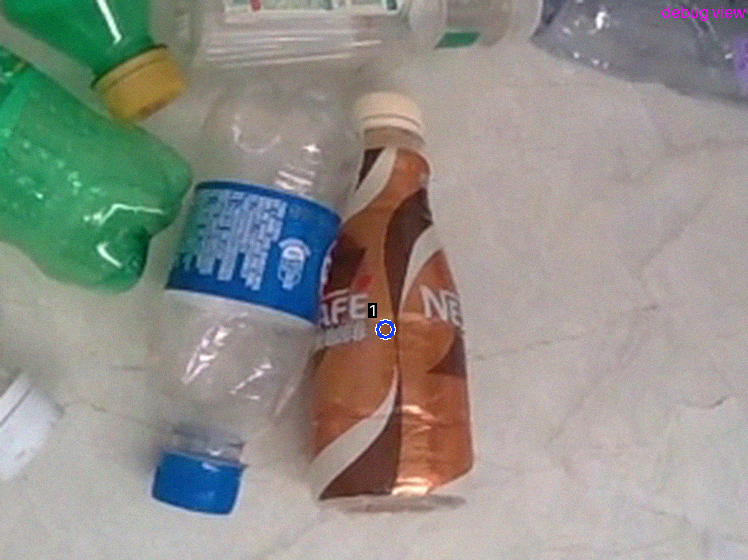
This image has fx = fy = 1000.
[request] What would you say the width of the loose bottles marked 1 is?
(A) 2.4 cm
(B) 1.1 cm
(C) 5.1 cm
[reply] (C)
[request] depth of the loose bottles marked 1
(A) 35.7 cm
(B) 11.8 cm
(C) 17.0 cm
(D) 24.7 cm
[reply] (A)
